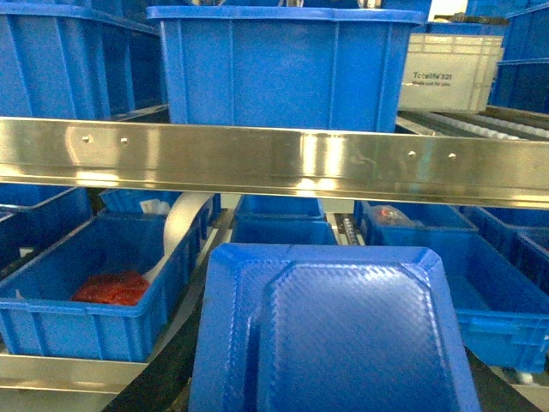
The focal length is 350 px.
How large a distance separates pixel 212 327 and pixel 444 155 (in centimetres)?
49.9

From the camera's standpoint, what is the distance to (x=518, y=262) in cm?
112.6

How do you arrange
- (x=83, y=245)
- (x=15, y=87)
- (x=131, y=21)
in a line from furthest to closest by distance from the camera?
(x=83, y=245) > (x=131, y=21) > (x=15, y=87)

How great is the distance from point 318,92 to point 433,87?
2.574 feet

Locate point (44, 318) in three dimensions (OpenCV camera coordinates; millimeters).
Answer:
(-513, 224, 742)

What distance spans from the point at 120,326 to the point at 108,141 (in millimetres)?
428

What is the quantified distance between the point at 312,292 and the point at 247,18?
17.43 inches

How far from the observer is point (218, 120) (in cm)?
48.7

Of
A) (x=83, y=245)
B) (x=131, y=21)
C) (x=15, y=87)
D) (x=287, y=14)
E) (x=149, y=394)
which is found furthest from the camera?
(x=83, y=245)

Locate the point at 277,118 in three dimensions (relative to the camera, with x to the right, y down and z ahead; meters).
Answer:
(-0.007, -0.134, 0.484)

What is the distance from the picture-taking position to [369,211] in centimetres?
129.5

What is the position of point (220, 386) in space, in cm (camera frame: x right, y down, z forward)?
(-1.1, 3.0, 6.1)

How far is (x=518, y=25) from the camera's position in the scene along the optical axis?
1175 millimetres

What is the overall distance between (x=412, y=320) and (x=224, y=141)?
0.452 m

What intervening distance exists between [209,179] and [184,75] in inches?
5.75

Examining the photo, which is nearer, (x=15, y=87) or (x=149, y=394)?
(x=149, y=394)

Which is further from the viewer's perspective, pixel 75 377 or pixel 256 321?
pixel 75 377

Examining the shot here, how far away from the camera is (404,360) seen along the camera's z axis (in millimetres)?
61

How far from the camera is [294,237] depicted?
1182mm

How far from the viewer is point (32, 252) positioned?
3.934ft

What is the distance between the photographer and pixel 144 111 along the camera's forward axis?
60.8cm

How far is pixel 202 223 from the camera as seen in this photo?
4.245 ft
